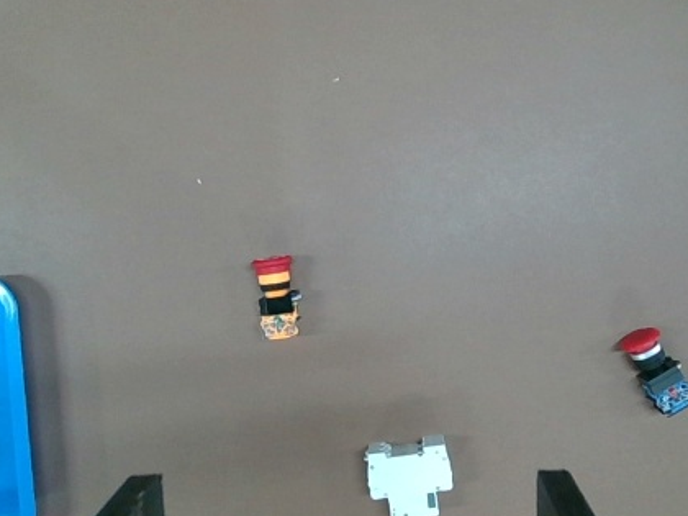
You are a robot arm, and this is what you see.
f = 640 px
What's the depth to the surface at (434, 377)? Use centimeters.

Approximately 61.6 centimeters.

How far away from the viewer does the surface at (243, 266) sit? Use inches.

I'd estimate 24.9 inches.

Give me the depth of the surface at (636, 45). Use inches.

23.3 inches or so.

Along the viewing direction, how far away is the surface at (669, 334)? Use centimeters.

It's roughly 59.3 centimeters from the lens.

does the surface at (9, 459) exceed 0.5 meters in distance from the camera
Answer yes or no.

yes

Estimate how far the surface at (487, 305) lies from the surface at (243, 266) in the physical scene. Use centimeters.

Straight line: 24.2 centimeters.

